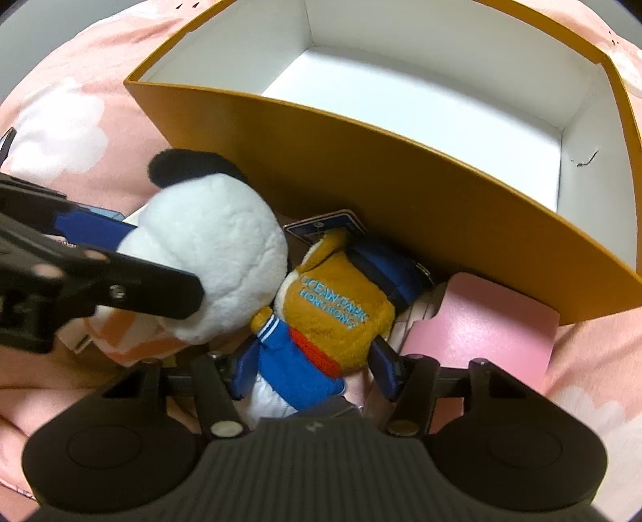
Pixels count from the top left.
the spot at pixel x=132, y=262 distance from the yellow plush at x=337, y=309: 0.087 m.
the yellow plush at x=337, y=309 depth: 0.131 m.
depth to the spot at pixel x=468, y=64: 0.188 m.
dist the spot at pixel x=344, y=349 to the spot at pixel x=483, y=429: 0.079 m.
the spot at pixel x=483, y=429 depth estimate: 0.052 m.
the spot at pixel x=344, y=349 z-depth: 0.127 m.
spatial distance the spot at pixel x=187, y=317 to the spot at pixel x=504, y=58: 0.284 m.
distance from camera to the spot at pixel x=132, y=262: 0.098 m.
